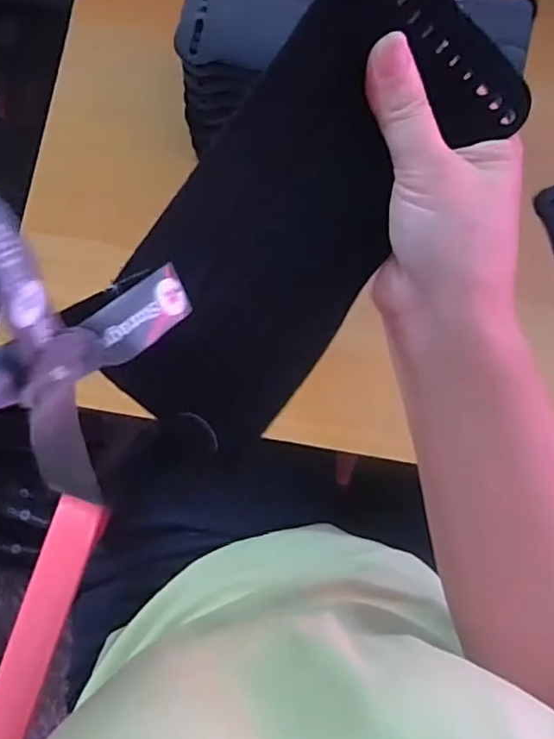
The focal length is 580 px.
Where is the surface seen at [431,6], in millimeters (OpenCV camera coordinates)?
(55, -135, 223)

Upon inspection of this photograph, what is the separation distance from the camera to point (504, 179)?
23.5 cm

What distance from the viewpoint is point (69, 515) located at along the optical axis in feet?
1.282

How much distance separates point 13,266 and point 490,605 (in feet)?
0.823

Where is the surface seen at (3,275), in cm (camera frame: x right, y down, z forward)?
(-7.4, -2.5, 14.5)

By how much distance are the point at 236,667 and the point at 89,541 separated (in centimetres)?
20.4

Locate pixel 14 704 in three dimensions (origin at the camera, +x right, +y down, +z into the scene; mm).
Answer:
(-177, 223, 363)

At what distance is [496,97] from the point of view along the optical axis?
0.235 metres

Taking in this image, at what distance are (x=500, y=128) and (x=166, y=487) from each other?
0.326m

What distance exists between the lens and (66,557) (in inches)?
15.20

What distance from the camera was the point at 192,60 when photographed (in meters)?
0.346

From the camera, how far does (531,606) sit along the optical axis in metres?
0.269

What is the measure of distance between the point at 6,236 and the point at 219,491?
1.073 ft

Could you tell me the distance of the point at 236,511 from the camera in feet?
1.460

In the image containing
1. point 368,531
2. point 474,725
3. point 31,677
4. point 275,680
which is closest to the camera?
point 474,725

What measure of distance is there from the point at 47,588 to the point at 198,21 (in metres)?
0.379

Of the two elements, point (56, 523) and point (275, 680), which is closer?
point (275, 680)

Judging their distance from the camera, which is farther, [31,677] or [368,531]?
[368,531]

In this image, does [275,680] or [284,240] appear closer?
[275,680]

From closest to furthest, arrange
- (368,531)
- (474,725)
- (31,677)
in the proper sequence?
(474,725), (31,677), (368,531)

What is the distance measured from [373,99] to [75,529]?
1.068ft

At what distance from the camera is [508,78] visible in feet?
0.768

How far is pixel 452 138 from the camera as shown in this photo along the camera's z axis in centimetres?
23.7
